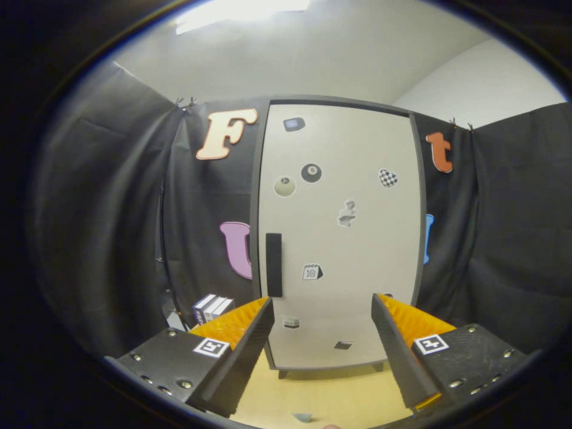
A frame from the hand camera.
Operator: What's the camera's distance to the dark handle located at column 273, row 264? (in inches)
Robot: 14.2
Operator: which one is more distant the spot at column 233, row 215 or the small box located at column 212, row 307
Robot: spot at column 233, row 215
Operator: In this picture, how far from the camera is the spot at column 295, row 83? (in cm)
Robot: 197.9
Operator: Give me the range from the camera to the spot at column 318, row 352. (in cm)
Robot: 38.0
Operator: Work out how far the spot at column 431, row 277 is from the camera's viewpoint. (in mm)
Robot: 819
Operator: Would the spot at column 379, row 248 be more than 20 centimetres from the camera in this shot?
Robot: yes
